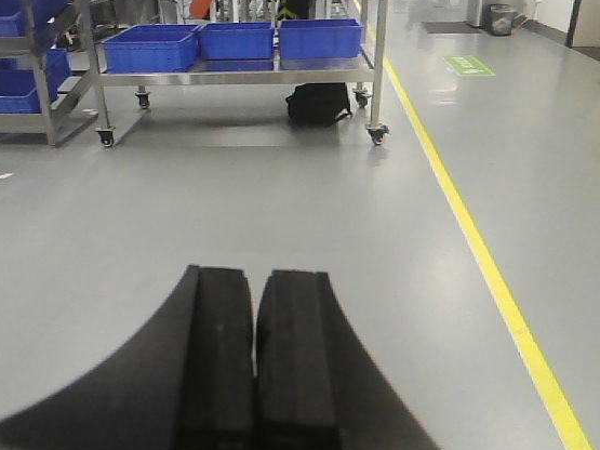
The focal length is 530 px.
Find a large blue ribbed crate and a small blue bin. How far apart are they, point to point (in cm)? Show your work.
Large blue ribbed crate: at (305, 38), depth ≈ 287.6 cm
Small blue bin: at (222, 39), depth ≈ 293.3 cm
Difference in the image plane ≈ 45.0 cm
Depth difference = 293.3 − 287.6 = 5.7 cm
Total distance = √(difference in the image plane² + depth difference²) = √(45.0² + 5.7²) = 45.4 cm
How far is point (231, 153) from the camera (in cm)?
265.4
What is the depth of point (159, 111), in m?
3.285
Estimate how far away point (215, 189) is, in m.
2.276
